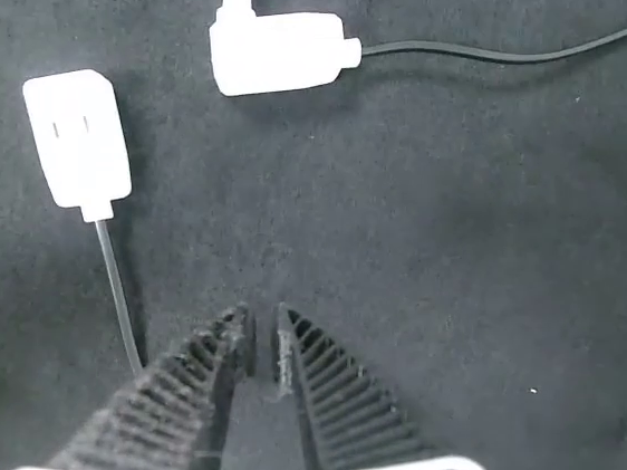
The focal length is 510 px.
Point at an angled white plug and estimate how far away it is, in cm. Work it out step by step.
Location: (73, 109)
Edges: (64, 74), (97, 220)
Span in pixels = sqrt((97 - 64)^2 + (220 - 74)^2) = 150 px
True span: about 5.6 cm
Distance from the camera = focal length * true span / span in pixels = 510 * 5.6 / 150 = 19.0 cm
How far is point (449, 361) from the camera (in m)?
0.230
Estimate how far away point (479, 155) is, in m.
0.216
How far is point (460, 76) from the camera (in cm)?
21.1
